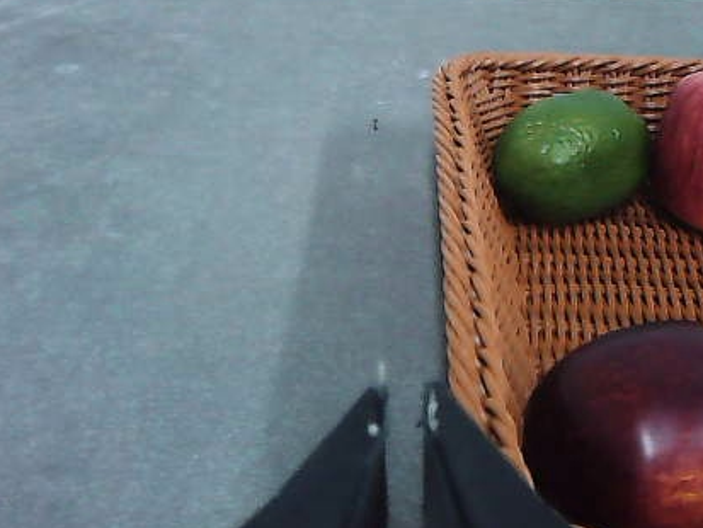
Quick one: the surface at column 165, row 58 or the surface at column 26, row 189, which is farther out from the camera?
Looks like the surface at column 165, row 58.
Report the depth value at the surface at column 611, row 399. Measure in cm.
Roughly 19.3 cm.
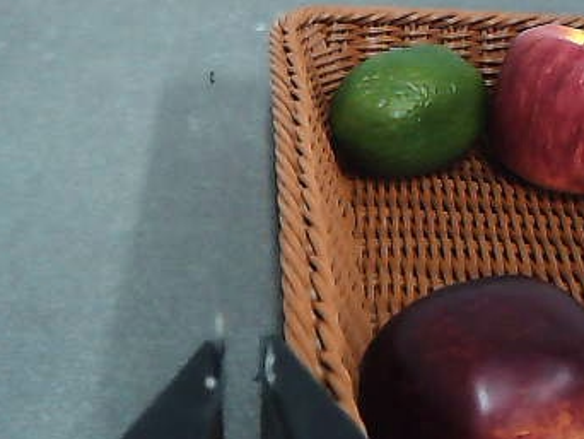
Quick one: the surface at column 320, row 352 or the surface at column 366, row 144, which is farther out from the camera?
Looks like the surface at column 366, row 144.
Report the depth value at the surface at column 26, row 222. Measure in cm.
Roughly 33.8 cm.
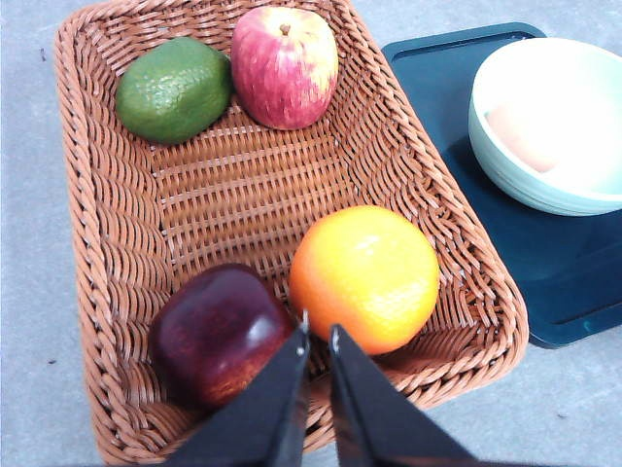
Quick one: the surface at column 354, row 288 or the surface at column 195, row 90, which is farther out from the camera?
Looks like the surface at column 195, row 90.
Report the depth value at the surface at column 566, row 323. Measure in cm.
Roughly 27.5 cm.
